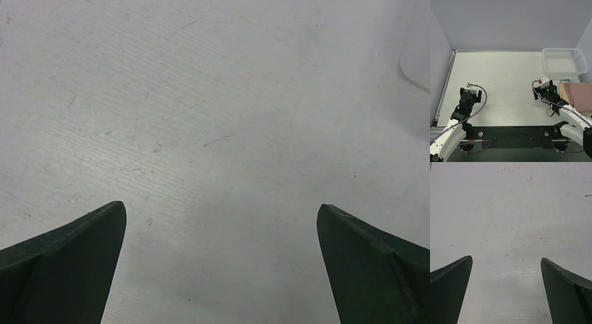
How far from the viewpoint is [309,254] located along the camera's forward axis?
0.737ft

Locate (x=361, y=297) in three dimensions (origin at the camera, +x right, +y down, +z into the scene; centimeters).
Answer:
(4.8, 4.4, 10.0)

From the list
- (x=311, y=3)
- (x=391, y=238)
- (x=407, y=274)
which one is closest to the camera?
(x=407, y=274)

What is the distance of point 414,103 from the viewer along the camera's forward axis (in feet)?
0.855

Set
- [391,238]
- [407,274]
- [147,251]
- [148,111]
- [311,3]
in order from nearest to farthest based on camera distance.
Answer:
[407,274], [391,238], [147,251], [148,111], [311,3]

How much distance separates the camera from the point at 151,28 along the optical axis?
25.4 cm

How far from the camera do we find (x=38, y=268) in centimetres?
8.2

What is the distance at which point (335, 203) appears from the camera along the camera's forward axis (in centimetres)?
23.5

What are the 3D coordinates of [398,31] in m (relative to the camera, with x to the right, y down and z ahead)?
(0.162, -0.115, 0.275)

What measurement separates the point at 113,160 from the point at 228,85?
103 millimetres

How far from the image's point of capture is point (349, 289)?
0.109m

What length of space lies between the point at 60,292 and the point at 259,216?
0.511 feet

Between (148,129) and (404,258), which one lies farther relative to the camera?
(148,129)

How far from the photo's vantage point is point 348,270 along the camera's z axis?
0.110 metres

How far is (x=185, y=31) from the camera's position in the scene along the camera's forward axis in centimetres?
25.6

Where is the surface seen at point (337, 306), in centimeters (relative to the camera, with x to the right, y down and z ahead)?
(4.9, 5.7, 12.2)

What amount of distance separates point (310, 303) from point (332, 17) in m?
0.232

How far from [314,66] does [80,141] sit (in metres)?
0.191

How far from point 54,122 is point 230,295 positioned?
0.568ft

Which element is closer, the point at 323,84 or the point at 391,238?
the point at 391,238

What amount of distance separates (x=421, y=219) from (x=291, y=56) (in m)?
0.165

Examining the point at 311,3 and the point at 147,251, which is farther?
the point at 311,3

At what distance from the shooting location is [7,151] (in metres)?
0.222
